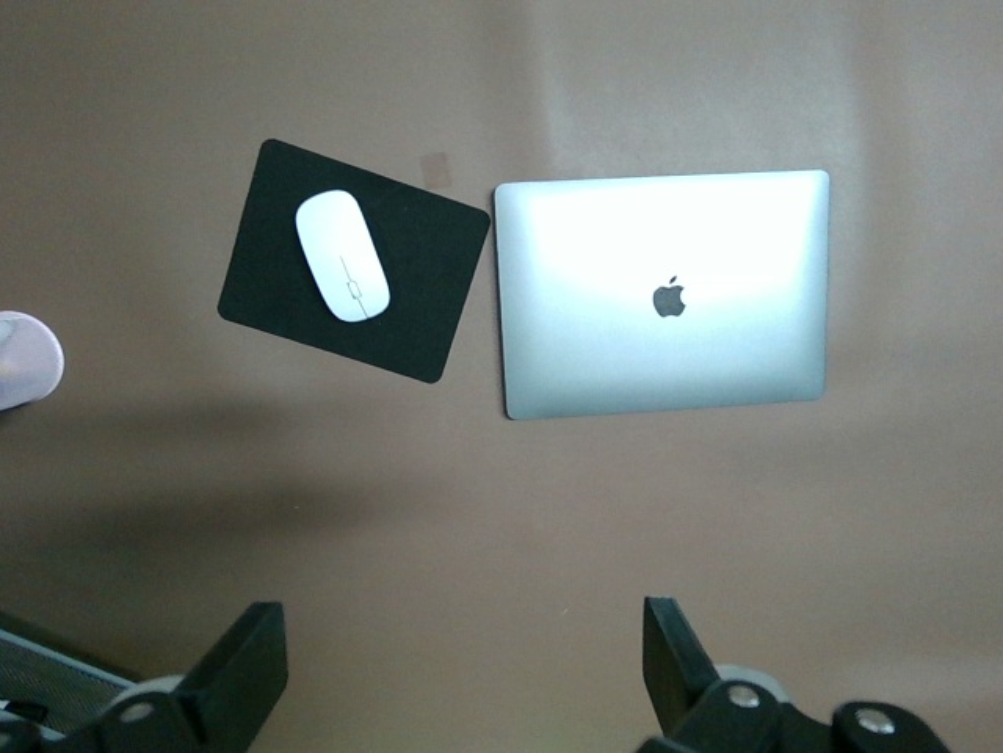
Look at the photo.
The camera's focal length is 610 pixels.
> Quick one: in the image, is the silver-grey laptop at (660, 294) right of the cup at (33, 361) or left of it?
right
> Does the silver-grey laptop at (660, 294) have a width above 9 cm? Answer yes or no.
yes
